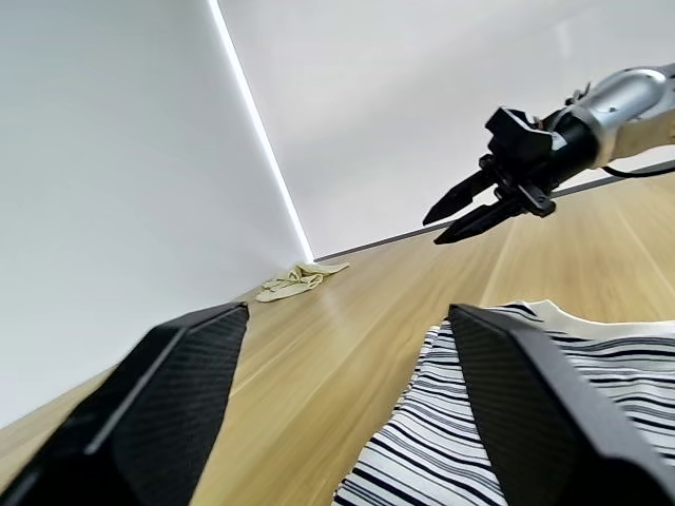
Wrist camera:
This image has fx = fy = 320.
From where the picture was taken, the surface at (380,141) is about 87.0 cm away.
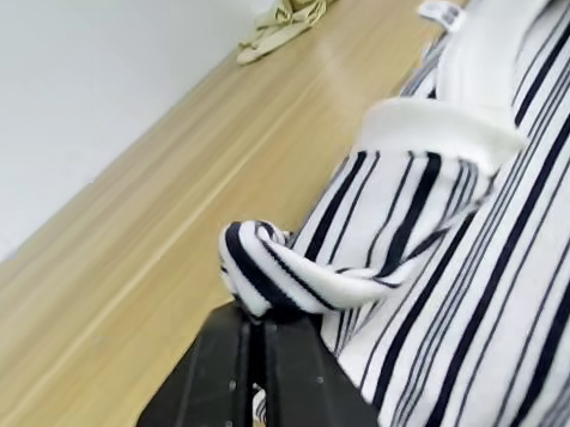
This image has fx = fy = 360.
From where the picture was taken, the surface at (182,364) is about 6.3 cm away.
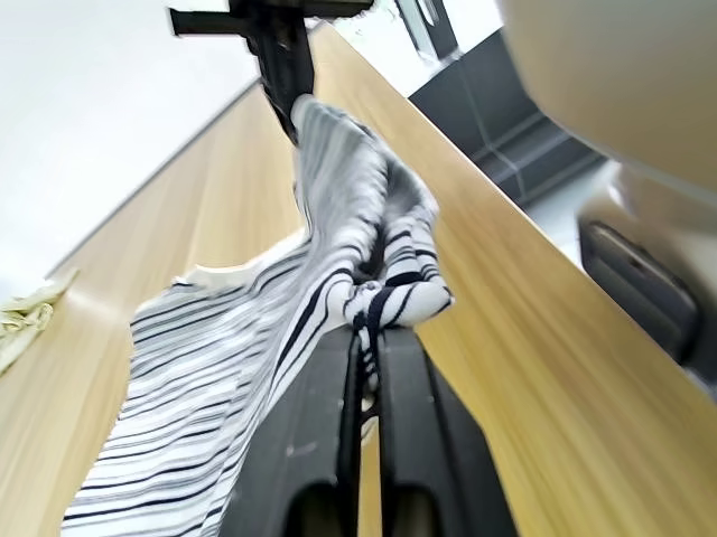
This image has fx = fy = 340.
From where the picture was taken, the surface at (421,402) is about 6.4 cm away.
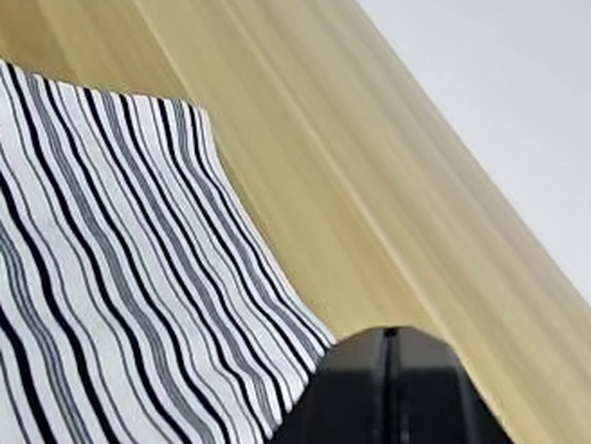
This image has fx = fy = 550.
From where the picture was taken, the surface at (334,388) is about 6.9 cm away.
